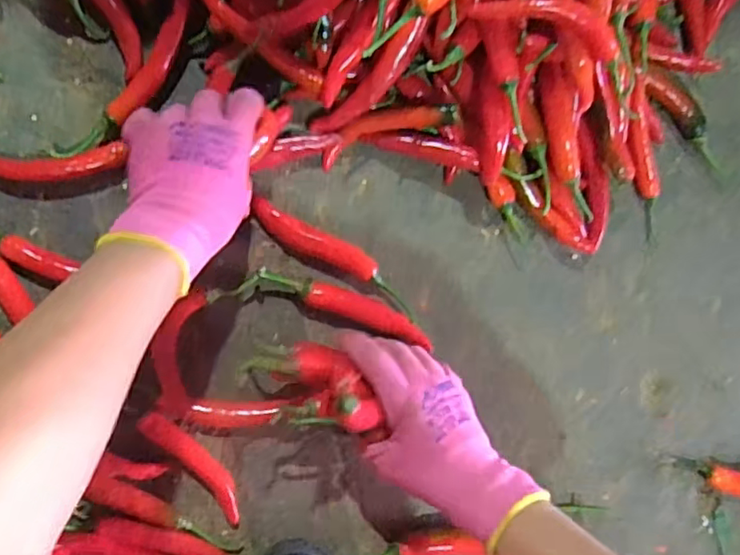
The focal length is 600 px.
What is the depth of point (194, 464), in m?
0.477
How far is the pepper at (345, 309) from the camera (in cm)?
50.5
